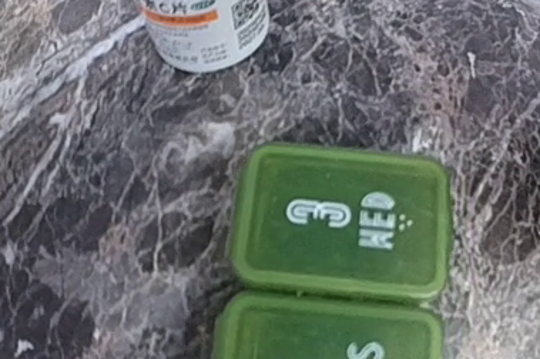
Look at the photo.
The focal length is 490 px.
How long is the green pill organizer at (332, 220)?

4.1 cm

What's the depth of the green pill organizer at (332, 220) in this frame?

8.9 cm

